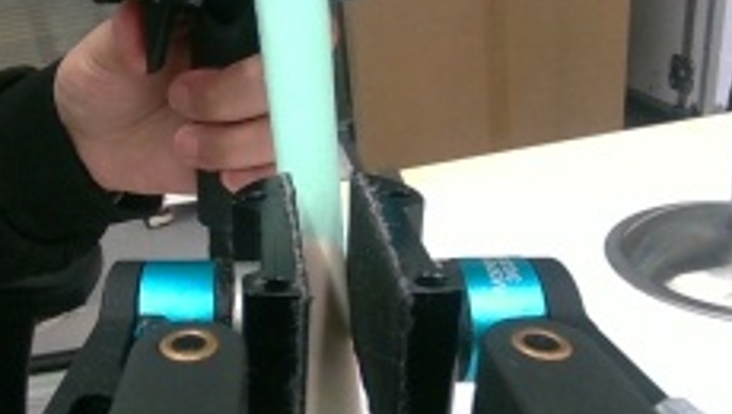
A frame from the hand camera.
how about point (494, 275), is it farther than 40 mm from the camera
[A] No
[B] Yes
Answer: B
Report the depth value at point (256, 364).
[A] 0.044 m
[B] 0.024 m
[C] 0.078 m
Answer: C
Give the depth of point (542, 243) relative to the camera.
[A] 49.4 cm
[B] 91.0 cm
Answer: A
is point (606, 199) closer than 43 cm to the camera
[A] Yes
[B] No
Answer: B
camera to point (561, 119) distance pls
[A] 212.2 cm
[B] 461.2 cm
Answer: A
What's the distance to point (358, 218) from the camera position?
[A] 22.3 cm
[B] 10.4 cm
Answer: B
